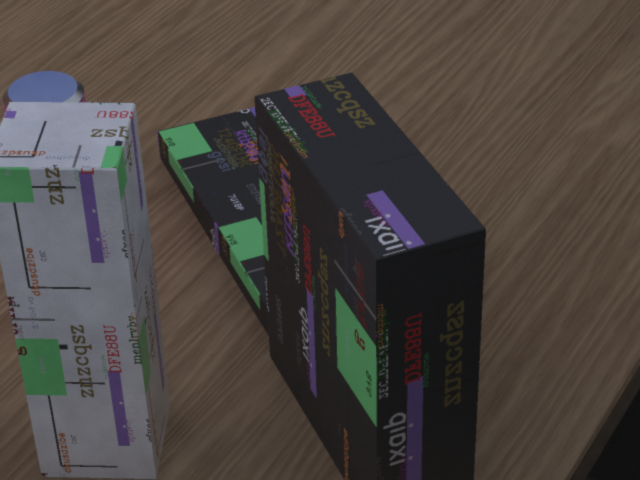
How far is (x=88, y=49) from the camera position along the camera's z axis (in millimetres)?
1317

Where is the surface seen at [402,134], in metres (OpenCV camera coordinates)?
(0.045, -0.057, 0.845)

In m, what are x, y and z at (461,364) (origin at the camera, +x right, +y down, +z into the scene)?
(0.075, 0.066, 0.827)

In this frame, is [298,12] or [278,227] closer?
[278,227]

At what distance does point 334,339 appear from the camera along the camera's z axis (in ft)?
2.815

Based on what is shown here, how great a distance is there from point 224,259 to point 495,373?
0.692 ft

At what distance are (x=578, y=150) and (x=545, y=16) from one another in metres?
0.205

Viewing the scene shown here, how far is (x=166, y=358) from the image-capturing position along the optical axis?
1003 mm

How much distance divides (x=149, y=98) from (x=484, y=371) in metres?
0.410

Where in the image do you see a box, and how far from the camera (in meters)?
(83, 287), 0.830 meters

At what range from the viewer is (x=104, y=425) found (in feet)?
2.927

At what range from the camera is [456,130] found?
3.951ft

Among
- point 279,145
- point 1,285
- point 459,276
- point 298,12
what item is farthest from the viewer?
point 298,12

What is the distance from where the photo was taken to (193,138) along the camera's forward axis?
115.9 centimetres

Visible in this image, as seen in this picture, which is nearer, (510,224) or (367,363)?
(367,363)

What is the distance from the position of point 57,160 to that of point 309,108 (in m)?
0.153

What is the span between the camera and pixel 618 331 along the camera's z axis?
1.012 metres

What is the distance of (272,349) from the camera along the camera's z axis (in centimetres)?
99.0
